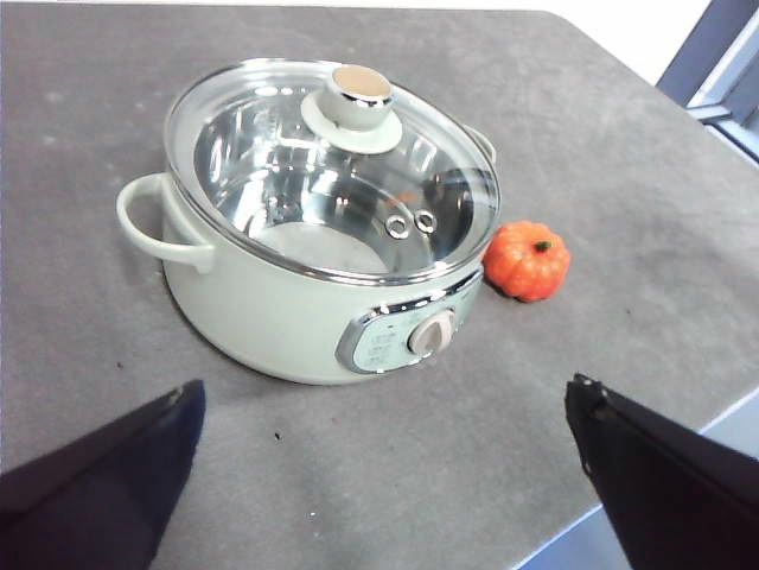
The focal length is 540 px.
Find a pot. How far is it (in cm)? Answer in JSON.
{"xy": [327, 202], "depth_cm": 51.0}
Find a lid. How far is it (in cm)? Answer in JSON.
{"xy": [372, 202], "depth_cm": 49.9}
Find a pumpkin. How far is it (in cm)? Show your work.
Position in the image: (525, 260)
Edge pixels: (511, 296), (543, 224)
Size in the image = sqrt((543 - 511)**2 + (296 - 224)**2) = 79 px
Real size ~ 7.9 cm
Depth = focal length * real size / size in the image = 540 * 7.9 / 79 = 54.0 cm
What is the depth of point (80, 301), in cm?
41.0
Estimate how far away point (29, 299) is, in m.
0.399
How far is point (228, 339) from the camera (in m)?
0.369
